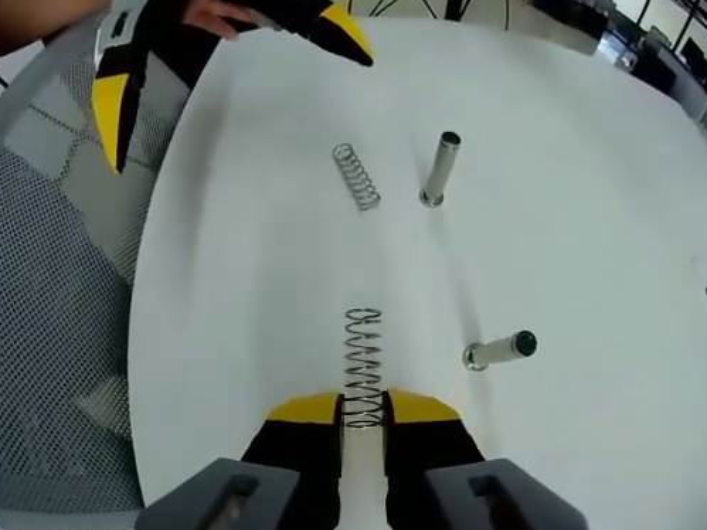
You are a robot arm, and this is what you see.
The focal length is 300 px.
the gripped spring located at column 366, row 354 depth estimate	159 mm.
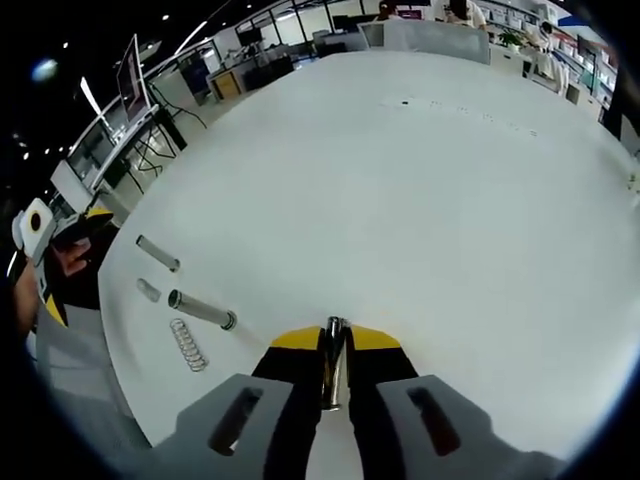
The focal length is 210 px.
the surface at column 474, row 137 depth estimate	188 mm.
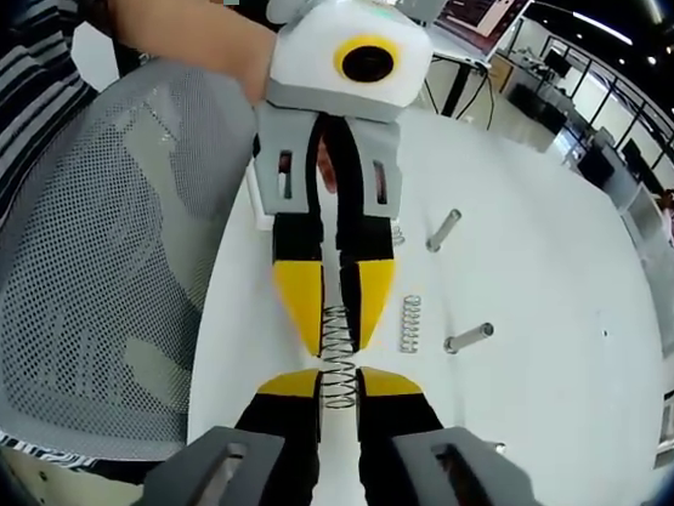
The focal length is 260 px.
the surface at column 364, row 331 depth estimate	122 mm.
